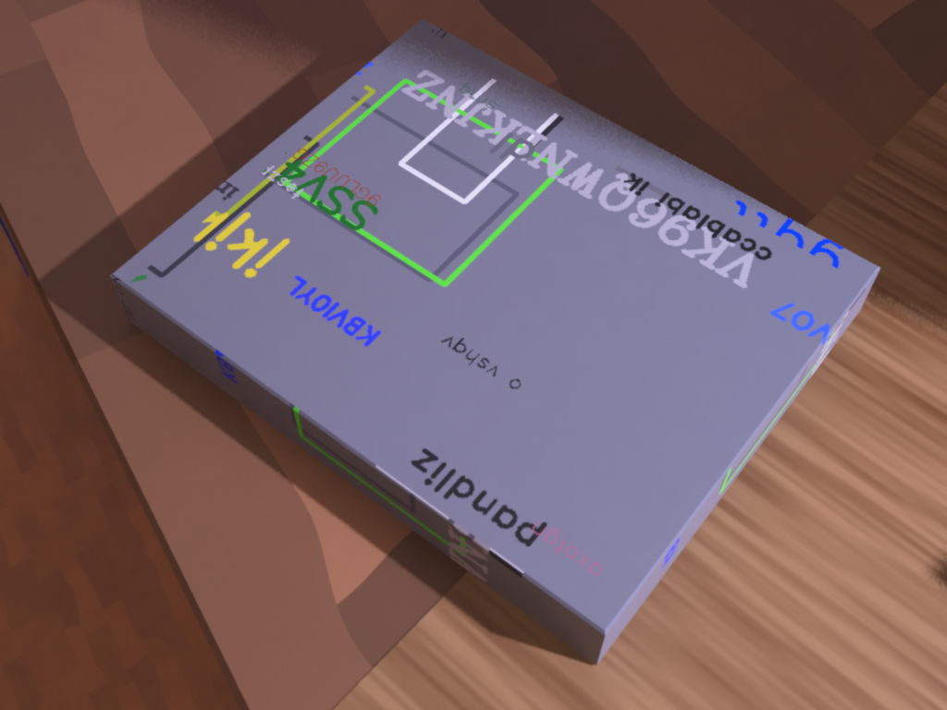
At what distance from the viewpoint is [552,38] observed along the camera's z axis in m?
0.449

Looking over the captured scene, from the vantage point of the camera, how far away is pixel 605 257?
1.174 feet

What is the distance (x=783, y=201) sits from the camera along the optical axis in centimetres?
40.3

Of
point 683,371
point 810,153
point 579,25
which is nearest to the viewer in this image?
point 683,371

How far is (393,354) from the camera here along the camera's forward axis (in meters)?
0.337

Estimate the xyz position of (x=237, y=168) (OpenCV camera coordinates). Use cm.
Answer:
(-8.3, -6.6, 41.0)

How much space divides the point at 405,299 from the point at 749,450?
0.361 ft

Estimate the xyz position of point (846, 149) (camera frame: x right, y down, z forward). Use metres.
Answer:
(0.134, -0.074, 0.418)

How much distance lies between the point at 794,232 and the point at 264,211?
0.548 ft

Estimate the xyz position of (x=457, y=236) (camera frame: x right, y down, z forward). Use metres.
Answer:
(-0.005, -0.037, 0.362)

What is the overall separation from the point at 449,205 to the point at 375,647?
5.48 inches

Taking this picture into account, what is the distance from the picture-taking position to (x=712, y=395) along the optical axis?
330 mm

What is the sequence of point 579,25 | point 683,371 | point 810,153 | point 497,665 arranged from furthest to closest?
point 579,25, point 810,153, point 683,371, point 497,665

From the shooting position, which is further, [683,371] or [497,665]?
[683,371]

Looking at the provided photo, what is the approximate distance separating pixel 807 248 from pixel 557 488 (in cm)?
11.7

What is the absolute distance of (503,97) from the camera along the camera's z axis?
39.6 cm

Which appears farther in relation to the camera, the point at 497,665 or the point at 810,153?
the point at 810,153

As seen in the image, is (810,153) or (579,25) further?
(579,25)

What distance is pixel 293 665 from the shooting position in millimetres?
311

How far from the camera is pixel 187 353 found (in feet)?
1.167

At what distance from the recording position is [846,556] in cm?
32.9

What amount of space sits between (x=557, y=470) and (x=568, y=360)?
36mm

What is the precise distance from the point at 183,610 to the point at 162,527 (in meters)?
0.871
